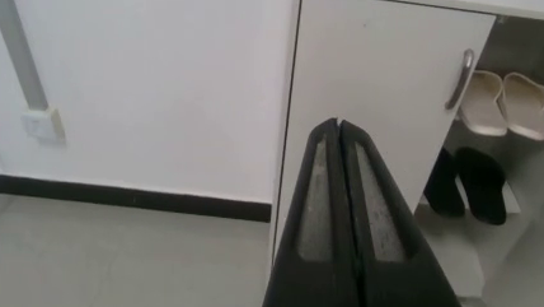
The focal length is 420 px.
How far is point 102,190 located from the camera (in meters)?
1.047

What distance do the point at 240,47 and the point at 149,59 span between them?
0.590ft

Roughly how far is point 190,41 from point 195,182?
363 millimetres

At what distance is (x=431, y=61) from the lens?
1.599 ft

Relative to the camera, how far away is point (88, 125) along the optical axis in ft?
3.056

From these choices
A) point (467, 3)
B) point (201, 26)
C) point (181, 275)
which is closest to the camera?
point (467, 3)

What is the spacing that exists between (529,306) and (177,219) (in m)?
0.788

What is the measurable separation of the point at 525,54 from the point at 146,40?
2.311 feet

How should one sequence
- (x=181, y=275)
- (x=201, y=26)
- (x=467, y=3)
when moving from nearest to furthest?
(x=467, y=3), (x=201, y=26), (x=181, y=275)

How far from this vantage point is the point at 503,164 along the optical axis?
0.799 m

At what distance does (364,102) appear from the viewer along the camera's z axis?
527 millimetres

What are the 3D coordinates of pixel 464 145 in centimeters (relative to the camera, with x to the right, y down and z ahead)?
(40.6, -1.6, 84.9)

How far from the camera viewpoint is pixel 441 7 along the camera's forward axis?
448 millimetres

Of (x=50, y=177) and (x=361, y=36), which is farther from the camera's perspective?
(x=50, y=177)

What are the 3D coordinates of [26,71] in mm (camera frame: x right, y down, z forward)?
(-474, -158, 841)

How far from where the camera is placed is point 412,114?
0.537 m

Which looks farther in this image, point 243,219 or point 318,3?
point 243,219

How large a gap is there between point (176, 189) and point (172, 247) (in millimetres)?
138

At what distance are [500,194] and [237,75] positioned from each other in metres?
0.549

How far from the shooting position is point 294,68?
0.493 metres

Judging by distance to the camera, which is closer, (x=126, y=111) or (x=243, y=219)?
(x=126, y=111)

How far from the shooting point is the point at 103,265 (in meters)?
0.963

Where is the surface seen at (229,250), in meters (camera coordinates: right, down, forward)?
(-0.100, 0.230, 1.008)
